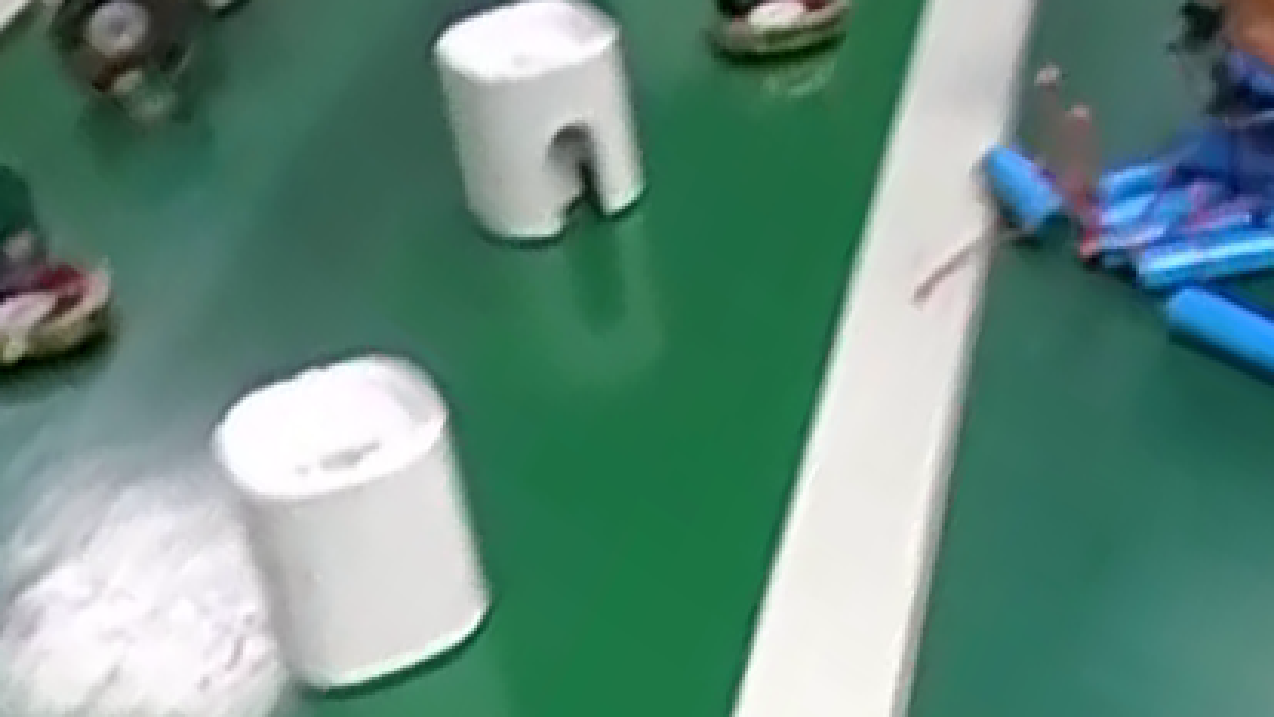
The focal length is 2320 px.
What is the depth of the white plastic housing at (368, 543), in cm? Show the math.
Opposite edges: (310, 368), (409, 671)
Actual size ≈ 8.4 cm
Apparent size = sqrt((409 - 310)^2 + (671 - 368)^2) = 319 px
Distance from the camera = focal length * actual size / apparent size = 2320 * 8.4 / 319 = 61.1 cm
